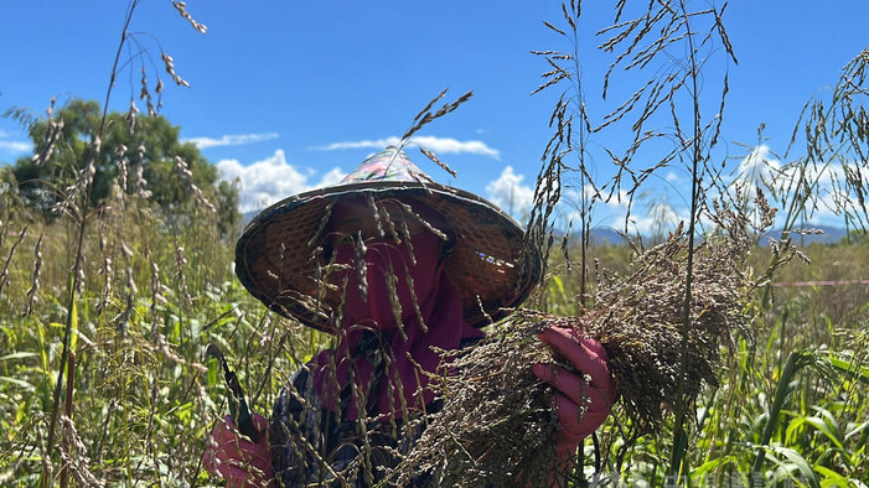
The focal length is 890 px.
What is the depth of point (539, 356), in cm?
107.8
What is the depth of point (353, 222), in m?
1.617
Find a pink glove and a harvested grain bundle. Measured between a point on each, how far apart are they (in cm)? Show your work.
Pink glove: pixel (577, 387), depth ≈ 107.1 cm
Harvested grain bundle: pixel (640, 368), depth ≈ 108.2 cm
Difference across the image ≈ 8.3 cm
Depth difference = 108.2 − 107.1 = 1.1 cm
Straight-line distance = √(difference across the image² + depth difference²) = √(8.3² + 1.1²) = 8.4 cm
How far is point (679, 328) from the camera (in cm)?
106.8
